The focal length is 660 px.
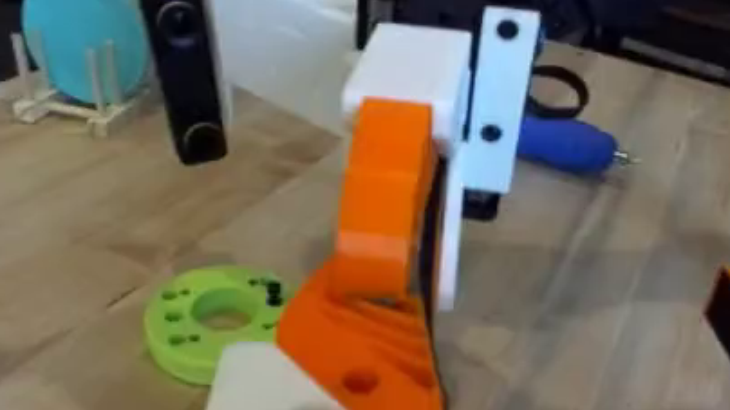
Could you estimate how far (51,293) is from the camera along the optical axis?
0.419 m

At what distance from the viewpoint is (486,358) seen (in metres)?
0.399

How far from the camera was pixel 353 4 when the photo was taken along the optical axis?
0.901 ft

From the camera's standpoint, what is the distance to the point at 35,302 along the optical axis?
412 millimetres

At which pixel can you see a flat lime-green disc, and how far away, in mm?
[217,315], 407 mm

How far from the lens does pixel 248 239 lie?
0.485 meters

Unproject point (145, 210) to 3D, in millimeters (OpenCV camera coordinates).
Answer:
(-163, 5, 504)

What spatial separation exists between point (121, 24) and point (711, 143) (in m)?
0.604

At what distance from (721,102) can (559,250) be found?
46.1 cm

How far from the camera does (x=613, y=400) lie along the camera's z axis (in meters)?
0.378

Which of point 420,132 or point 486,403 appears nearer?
point 420,132

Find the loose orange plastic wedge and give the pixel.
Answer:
(373, 365)

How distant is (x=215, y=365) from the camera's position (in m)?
0.352

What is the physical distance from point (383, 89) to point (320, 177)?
38.9 cm

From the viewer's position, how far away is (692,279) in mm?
488

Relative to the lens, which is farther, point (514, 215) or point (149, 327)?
point (514, 215)

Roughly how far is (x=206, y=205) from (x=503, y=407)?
0.276 metres

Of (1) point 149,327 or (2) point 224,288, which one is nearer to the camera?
(1) point 149,327

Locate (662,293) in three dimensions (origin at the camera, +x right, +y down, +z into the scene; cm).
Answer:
(21.9, 6.5, 47.0)
